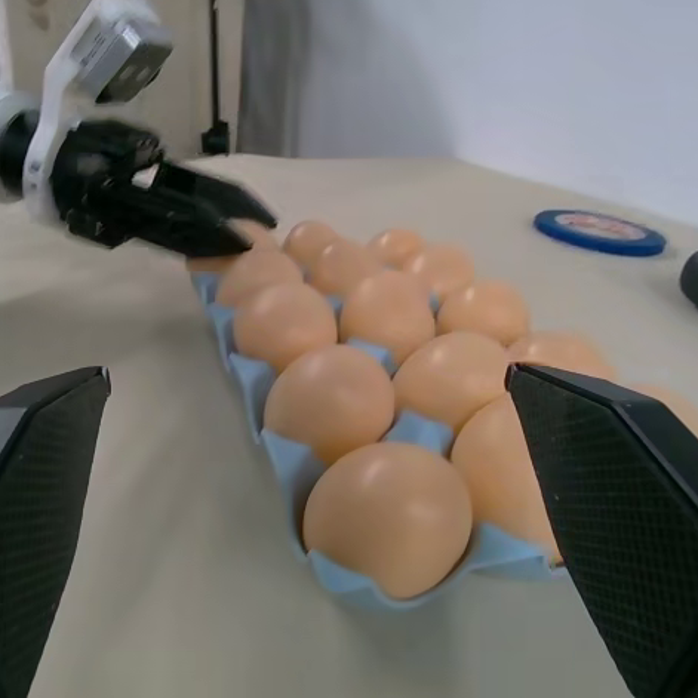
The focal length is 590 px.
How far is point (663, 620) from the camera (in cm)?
6.3
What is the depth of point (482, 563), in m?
0.152
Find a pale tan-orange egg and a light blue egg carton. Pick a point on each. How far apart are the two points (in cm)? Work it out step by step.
Pale tan-orange egg: pixel (285, 320), depth: about 23.4 cm
Light blue egg carton: pixel (495, 553), depth: about 15.2 cm
Difference across the image: about 8.4 cm
Depth difference = 23.4 - 15.2 = 8.2 cm
Total distance = sqrt(difference across the image^2 + depth difference^2) = sqrt(8.4^2 + 8.2^2) = 11.7 cm
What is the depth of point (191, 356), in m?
0.311
